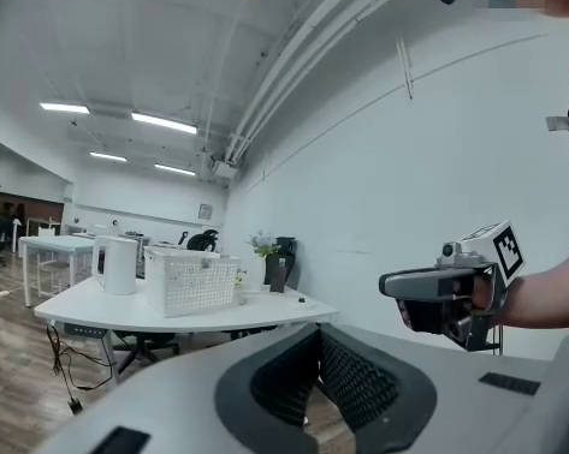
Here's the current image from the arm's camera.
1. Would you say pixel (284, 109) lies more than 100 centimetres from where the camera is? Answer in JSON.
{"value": true}
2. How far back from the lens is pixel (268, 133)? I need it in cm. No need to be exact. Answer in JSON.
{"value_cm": 335}
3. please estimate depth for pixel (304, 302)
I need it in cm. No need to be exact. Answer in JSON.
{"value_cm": 88}
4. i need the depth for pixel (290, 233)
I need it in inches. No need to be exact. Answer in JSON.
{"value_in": 74}
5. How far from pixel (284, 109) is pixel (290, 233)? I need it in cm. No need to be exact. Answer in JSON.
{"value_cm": 226}
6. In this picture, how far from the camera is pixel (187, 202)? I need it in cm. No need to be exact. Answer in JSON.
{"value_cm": 566}
